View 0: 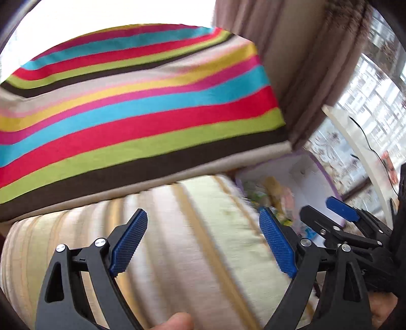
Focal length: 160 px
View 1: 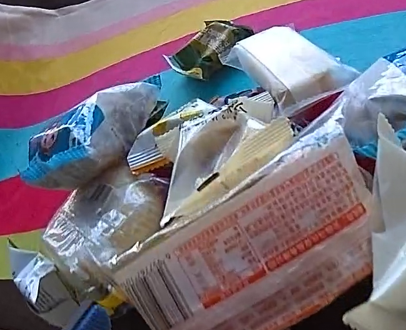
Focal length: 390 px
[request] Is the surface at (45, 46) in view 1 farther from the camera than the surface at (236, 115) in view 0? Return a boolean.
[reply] true
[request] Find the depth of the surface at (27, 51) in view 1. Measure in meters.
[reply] ~0.428 metres
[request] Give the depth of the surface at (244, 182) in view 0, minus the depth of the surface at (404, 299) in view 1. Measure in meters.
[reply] 0.253 metres
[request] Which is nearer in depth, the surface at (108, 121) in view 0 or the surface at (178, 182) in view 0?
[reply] the surface at (178, 182) in view 0
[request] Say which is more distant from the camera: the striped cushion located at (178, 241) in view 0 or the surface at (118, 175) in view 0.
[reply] the surface at (118, 175) in view 0
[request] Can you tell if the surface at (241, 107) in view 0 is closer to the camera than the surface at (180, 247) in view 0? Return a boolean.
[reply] false
